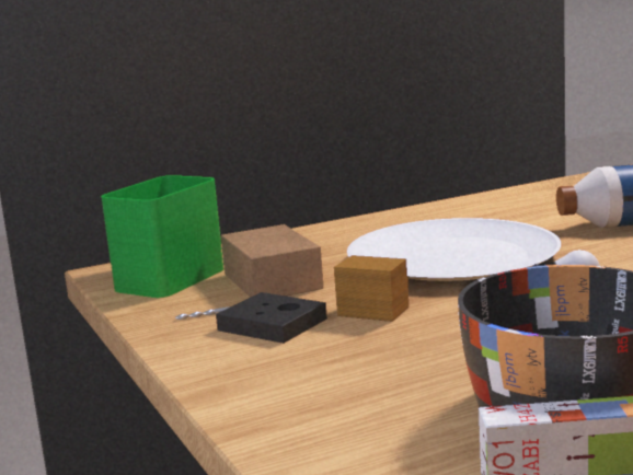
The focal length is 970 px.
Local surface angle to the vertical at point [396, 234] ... 66°
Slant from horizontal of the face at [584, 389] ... 82°
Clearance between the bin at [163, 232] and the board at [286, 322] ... 10.0 centimeters
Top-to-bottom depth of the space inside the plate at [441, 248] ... 1.2 centimeters
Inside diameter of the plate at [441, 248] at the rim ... 19.3 centimeters
